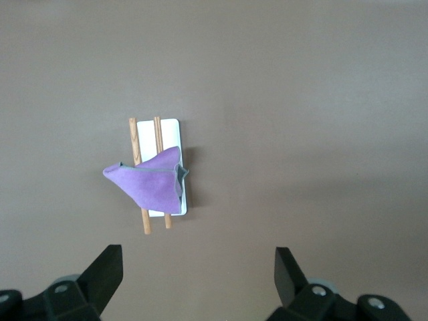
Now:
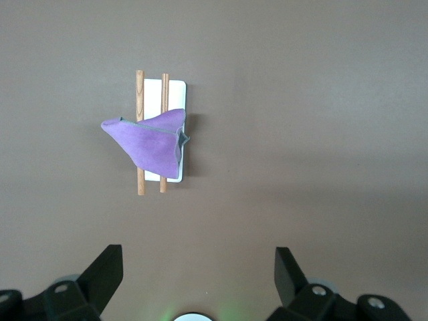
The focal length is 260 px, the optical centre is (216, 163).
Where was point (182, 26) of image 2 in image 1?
[167, 68]
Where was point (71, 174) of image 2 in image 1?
[82, 220]
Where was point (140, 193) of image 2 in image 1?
[146, 232]
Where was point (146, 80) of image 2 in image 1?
[140, 124]
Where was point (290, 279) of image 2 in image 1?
on the gripper
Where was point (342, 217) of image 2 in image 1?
[350, 228]
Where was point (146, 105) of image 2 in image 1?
[144, 145]
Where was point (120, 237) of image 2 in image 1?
[133, 275]
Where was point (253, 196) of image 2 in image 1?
[258, 219]
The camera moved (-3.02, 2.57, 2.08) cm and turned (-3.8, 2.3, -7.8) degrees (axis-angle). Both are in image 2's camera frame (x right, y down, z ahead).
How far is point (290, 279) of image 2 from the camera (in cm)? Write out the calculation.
Match in image 1: it moves with the camera, so can't triangulate
Estimated depth: about 11.8 cm
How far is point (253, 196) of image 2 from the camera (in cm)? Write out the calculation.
Match in image 1: (258, 219)
Lens distortion: small
Without the rotation = (258, 219) rotated by (3.8, -2.3, 7.8) degrees = (240, 205)
Shift in x = 240 - 253 = -13 px
Pixels from centre = 240 - 216 = 24 px
Depth = (focal length * move right - pixels from centre * move ahead) / shift = (260 * (-3.02) - 24 * 2.08) / (-13) = (-785.2 - 49.92) / (-13) = -835.12 / (-13) = 64.2 cm
